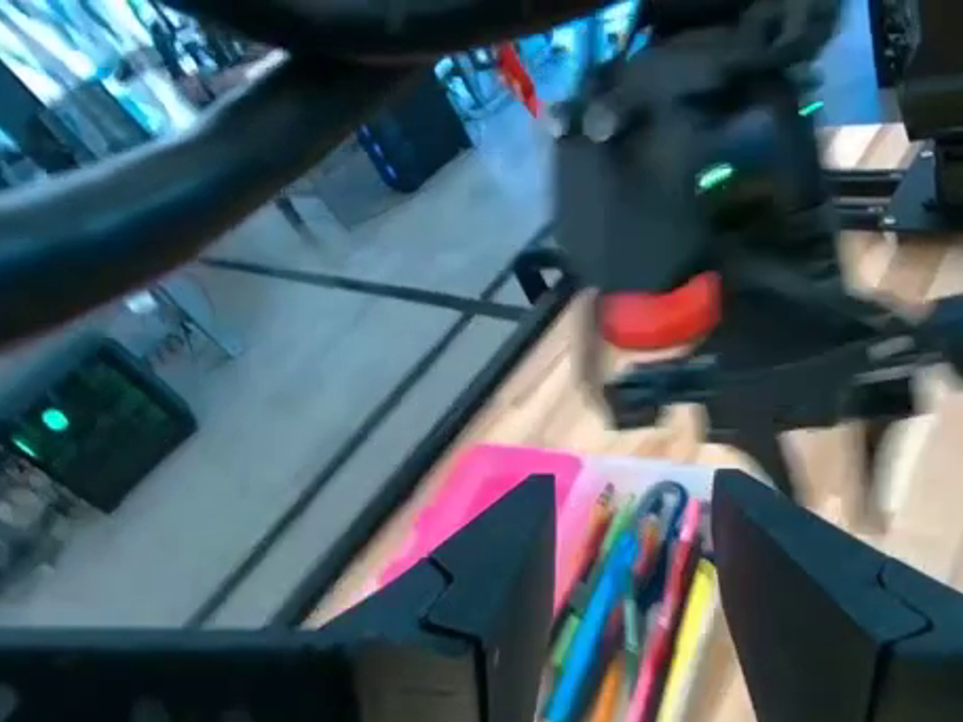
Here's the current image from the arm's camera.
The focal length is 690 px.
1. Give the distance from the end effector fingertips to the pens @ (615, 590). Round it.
I'd put it at 38 centimetres.
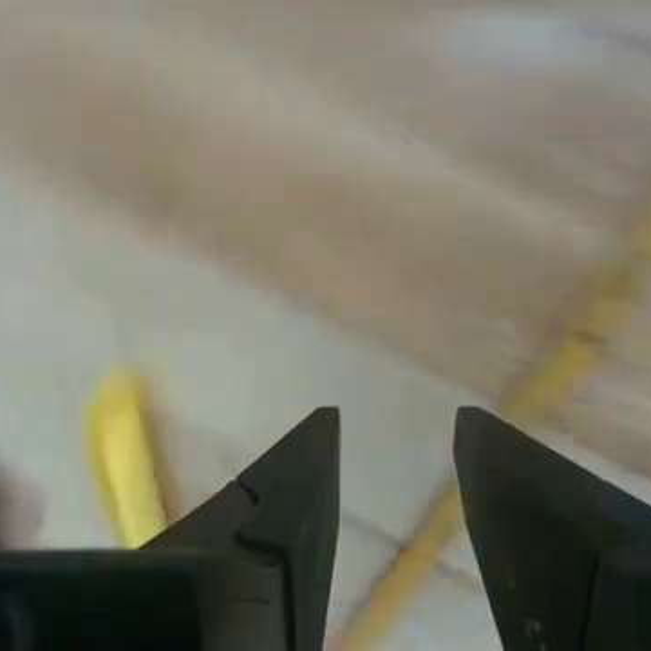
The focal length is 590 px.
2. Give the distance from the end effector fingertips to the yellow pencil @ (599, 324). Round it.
I'd put it at 5 centimetres.
